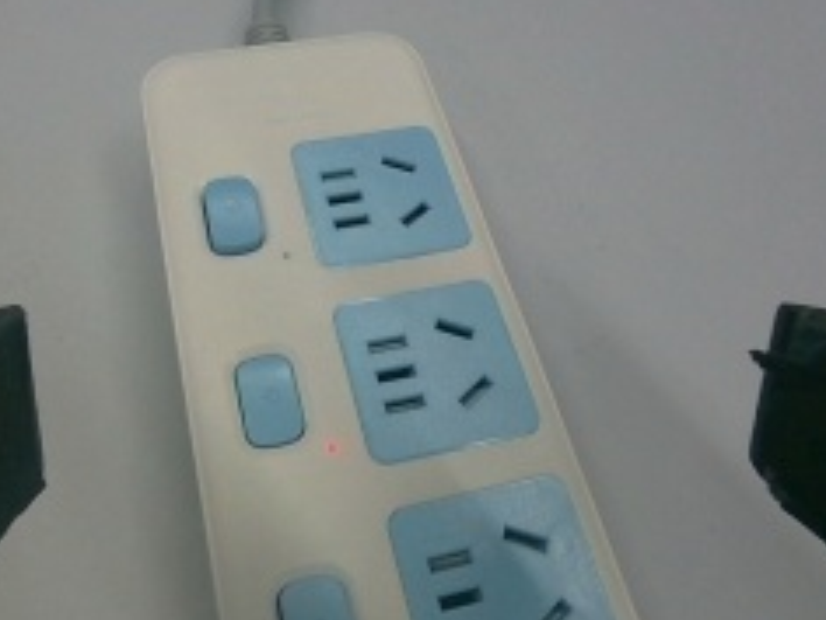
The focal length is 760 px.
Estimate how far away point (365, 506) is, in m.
0.135
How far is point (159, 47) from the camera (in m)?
0.223
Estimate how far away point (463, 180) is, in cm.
17.0
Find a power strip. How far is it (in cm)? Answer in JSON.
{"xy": [418, 579], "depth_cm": 12.9}
